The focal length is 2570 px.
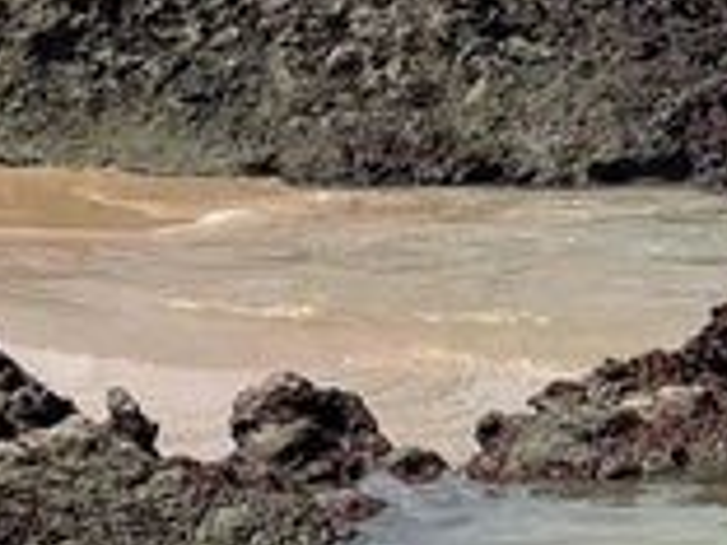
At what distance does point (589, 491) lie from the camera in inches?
353

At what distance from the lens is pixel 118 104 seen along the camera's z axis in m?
20.6

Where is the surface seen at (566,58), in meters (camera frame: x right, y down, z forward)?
(1.56, -1.66, 19.86)

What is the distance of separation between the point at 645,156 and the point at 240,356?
7.28 metres

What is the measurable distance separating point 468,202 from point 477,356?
6092 mm

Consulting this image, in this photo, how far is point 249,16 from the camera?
2110 cm

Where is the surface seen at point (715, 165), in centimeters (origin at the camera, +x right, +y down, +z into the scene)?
(252, -78, 1838)

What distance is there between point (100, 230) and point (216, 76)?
12.7 feet

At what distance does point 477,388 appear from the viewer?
11.1 m

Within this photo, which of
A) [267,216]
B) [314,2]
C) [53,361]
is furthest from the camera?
[314,2]

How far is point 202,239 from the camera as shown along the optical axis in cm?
1621

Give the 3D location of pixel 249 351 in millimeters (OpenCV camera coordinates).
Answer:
(-512, 365, 12056)

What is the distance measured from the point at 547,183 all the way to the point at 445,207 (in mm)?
1226

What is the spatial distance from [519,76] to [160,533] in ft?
39.3

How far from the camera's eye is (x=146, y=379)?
1128 centimetres

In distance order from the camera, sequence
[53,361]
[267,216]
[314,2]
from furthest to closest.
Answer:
[314,2]
[267,216]
[53,361]

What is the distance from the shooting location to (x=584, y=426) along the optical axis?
30.9 feet

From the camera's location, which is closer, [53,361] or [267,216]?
[53,361]

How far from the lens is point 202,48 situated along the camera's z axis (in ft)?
68.2

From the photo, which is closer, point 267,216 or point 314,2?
point 267,216

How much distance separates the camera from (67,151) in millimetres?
20195

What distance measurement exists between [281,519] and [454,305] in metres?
5.33
